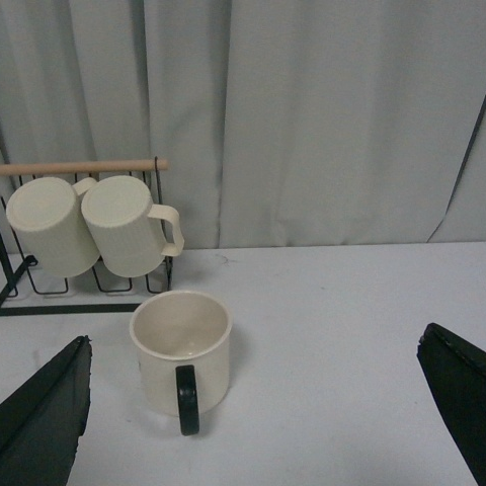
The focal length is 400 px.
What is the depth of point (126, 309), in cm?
51.8
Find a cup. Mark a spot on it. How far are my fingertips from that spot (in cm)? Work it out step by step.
Where the fingertips would meet: pixel (237, 338), depth ≈ 10.0 cm
Cup: pixel (179, 329), depth ≈ 43.5 cm
Ahead = object depth − fingertip depth = 43.5 − 10.0 = 33.5 cm
Right of the fingertips ≈ -3.6 cm
Down from the fingertips ≈ 6.6 cm
Straight-line distance = √(ahead² + right² + down²) = √(33.5² + (-3.6)² + 6.6²) = 34.3 cm
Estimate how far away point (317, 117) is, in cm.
51.0
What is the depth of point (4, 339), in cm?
47.7
